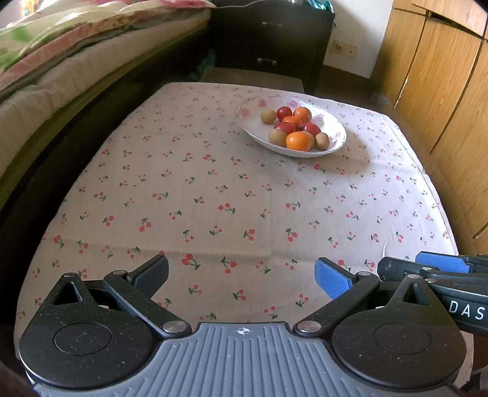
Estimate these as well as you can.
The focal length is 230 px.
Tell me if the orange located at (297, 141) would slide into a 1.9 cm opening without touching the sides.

No.

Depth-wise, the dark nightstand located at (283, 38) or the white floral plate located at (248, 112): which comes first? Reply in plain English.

For the dark nightstand located at (283, 38) versus the white floral plate located at (248, 112), closer to the camera is the white floral plate.

